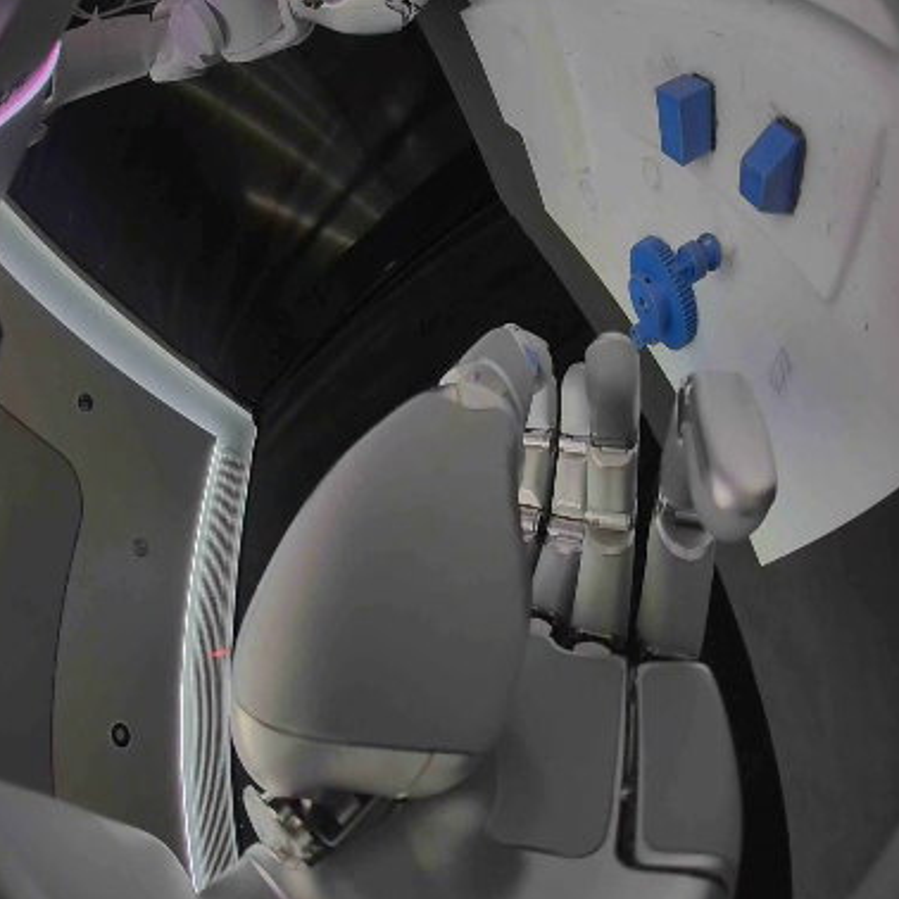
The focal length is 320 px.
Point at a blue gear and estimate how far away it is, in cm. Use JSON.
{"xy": [662, 279], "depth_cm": 14.1}
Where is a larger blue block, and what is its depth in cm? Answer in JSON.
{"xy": [676, 122], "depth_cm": 6.7}
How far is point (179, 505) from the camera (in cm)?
106.3
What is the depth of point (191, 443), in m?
1.149
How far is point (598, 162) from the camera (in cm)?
16.7
